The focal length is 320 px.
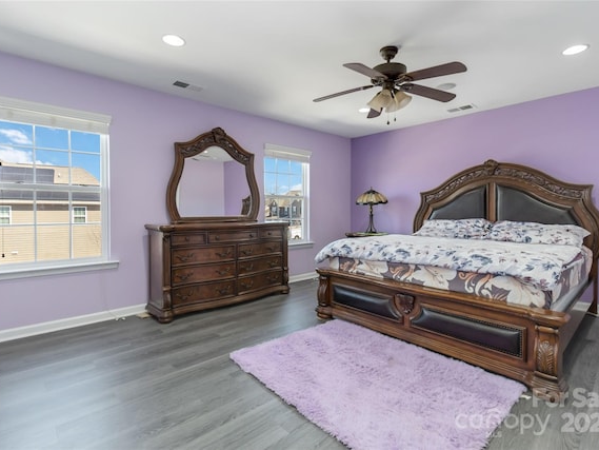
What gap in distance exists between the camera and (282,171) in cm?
516

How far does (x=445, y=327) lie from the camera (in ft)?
8.25

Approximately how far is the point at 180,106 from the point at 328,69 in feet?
6.29

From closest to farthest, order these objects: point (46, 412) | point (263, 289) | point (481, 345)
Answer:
point (46, 412), point (481, 345), point (263, 289)

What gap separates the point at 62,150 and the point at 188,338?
2.26 metres

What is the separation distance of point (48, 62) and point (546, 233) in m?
5.28

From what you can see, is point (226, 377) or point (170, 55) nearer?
point (226, 377)

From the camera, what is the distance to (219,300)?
150 inches

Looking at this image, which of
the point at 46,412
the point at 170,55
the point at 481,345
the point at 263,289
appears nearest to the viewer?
the point at 46,412

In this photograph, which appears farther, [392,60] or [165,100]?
[165,100]

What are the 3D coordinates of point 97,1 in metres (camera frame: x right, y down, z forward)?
(-1.33, -1.47, 2.16)

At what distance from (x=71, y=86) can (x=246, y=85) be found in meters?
1.71

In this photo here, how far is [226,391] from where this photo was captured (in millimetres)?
2101

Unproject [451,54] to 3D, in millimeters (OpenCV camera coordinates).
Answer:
(1331, -1495, 2825)

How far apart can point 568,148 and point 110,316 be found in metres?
5.51

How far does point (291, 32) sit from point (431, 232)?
9.98 feet

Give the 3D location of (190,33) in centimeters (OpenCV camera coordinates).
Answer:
(-85, -148, 252)

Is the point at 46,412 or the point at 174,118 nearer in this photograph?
the point at 46,412

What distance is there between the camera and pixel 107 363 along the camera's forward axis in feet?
8.20

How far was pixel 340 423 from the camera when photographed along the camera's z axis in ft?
5.78

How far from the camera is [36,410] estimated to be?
1.92 metres

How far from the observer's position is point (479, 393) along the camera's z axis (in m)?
2.01

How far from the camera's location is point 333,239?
5964 millimetres
